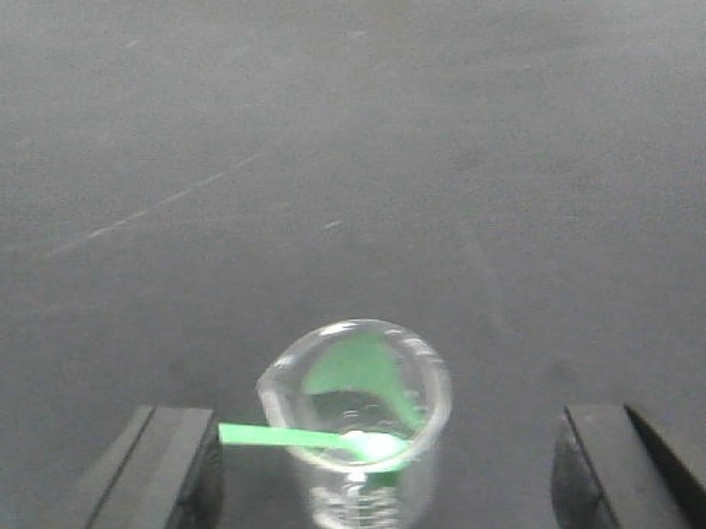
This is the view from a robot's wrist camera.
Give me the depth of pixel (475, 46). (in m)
Roughly 0.421 metres.
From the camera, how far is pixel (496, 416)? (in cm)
Roughly 25.8 centimetres.
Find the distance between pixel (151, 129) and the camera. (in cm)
Roughly 38.0 centimetres.
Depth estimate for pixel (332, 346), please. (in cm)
Roughly 21.8 centimetres.
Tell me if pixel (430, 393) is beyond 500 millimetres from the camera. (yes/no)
No.
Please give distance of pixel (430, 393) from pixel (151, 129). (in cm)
Roughly 24.0 centimetres.
